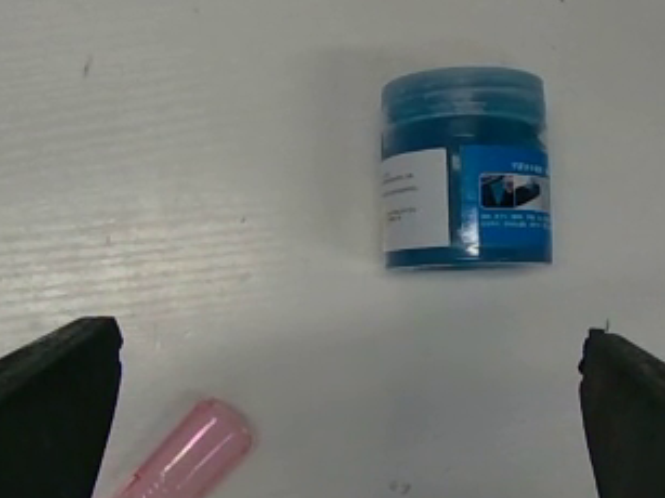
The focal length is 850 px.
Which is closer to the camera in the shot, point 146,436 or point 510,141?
point 510,141

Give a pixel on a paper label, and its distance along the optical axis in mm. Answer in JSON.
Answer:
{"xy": [468, 174], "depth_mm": 297}

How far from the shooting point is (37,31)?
34.6 centimetres

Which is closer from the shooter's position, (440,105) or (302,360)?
(440,105)

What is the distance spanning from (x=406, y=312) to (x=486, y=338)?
0.036 m

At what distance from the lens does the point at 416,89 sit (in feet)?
1.011

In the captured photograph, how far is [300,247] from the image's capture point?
351mm

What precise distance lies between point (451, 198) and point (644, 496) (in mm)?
195

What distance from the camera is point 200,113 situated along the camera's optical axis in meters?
0.351

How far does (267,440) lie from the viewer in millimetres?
344

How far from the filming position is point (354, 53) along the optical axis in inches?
14.20

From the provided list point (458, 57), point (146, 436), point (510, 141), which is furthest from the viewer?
point (458, 57)

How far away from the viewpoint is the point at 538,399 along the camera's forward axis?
0.357 meters

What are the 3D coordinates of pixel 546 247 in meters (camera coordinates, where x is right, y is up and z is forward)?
(0.080, 0.000, 0.313)

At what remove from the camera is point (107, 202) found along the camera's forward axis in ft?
1.129

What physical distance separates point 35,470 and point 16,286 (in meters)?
0.235

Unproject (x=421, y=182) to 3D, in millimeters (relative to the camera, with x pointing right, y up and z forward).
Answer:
(32, 24, 304)

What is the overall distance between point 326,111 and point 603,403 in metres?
0.245
